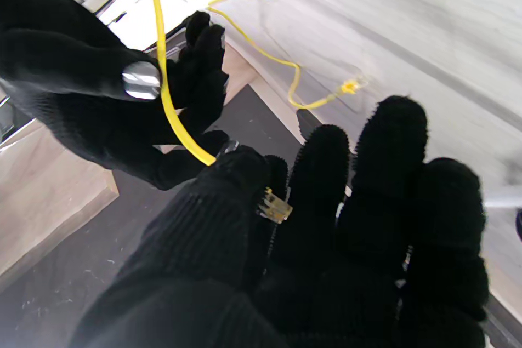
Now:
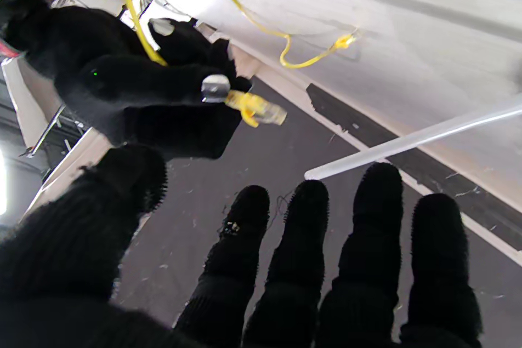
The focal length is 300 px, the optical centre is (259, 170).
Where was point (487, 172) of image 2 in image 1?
hidden
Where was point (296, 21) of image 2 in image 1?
[303, 46]
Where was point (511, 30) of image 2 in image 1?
[519, 119]
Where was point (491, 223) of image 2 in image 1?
hidden
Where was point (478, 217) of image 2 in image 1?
hidden
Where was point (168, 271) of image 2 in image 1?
[116, 268]
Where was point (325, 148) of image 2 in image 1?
hidden
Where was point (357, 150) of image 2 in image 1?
hidden
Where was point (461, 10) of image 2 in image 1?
[474, 86]
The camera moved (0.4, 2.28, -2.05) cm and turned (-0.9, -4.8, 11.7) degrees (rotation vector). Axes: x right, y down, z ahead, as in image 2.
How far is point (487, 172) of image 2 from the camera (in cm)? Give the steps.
Same point in image 1: hidden, so can't triangulate
Depth by eye ≈ 43.1 cm
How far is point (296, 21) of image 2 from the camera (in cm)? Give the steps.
Same point in image 1: (303, 46)
Lens distortion: small
Corrected for the turn = (303, 46) rotated by (0.9, 4.8, -11.7) degrees = (302, 30)
Parallax in y = 30 − 21 = 9 px, too small to triangulate
Depth by eye ≈ 39.5 cm
